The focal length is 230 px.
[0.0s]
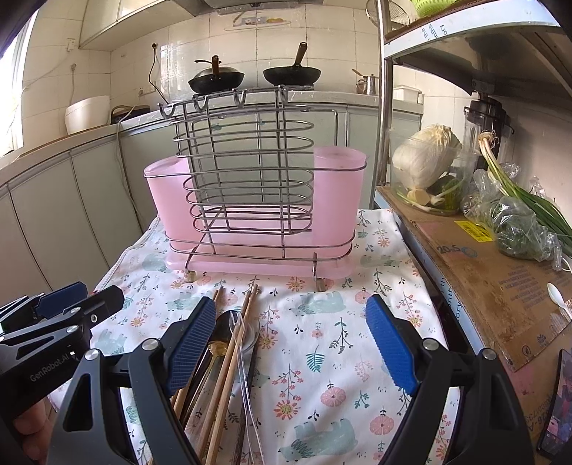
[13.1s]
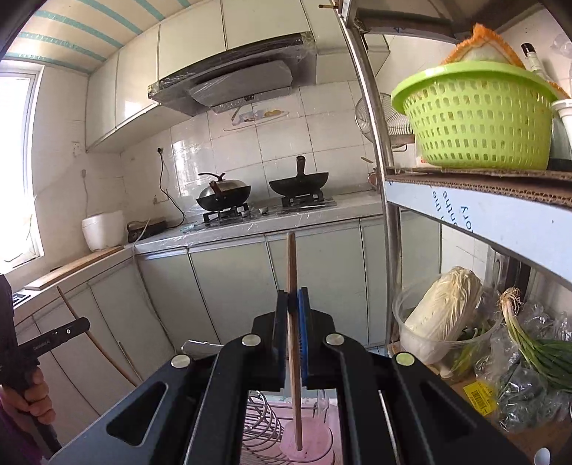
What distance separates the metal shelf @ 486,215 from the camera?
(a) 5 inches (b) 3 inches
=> a
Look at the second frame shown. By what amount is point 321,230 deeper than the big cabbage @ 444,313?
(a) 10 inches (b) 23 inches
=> b
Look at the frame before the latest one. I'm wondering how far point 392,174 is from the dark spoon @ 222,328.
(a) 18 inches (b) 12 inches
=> a
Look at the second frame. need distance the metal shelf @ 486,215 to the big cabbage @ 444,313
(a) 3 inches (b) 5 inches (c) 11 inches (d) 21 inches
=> c
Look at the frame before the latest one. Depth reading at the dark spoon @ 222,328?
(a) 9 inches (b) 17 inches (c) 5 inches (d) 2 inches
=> a
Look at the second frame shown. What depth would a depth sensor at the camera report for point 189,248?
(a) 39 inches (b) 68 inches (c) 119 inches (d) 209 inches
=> a
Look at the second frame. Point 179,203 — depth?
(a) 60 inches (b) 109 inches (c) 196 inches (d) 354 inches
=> a
